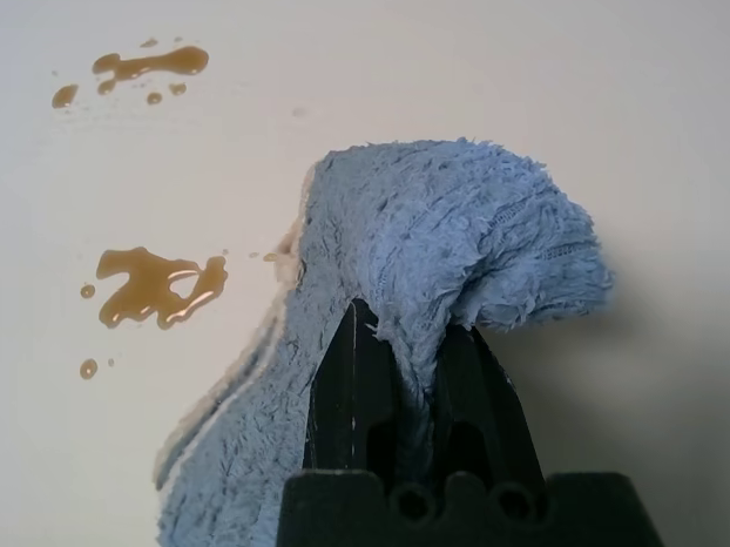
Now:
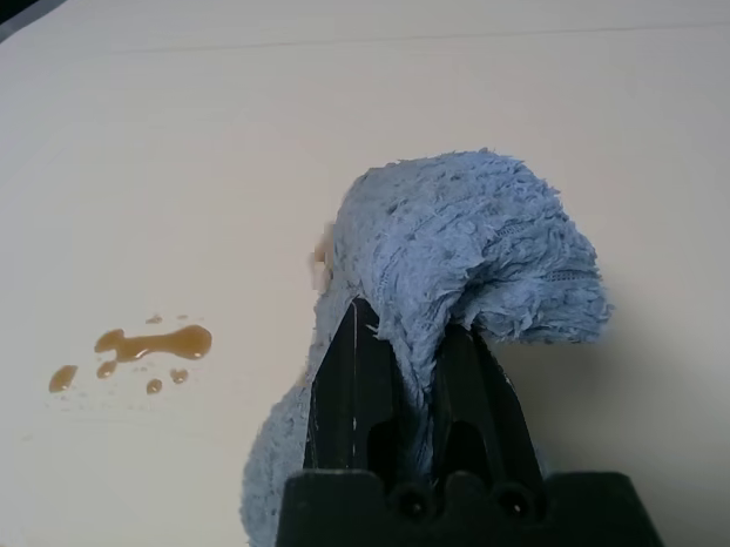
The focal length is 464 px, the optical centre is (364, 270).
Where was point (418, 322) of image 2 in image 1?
moved
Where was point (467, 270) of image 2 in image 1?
moved
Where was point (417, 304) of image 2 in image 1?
moved
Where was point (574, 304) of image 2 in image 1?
moved
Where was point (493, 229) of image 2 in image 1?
moved
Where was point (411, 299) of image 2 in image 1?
moved
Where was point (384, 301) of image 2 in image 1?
moved
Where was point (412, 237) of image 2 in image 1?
moved
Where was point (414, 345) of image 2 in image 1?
moved
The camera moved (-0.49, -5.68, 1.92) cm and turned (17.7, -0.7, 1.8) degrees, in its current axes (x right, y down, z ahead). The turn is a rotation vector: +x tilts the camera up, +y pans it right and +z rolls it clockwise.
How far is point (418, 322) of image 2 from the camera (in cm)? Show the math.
Same point in image 1: it moved, so can't triangulate
Depth: about 9.5 cm
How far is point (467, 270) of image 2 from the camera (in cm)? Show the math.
Same point in image 1: it moved, so can't triangulate
Depth: about 9.5 cm
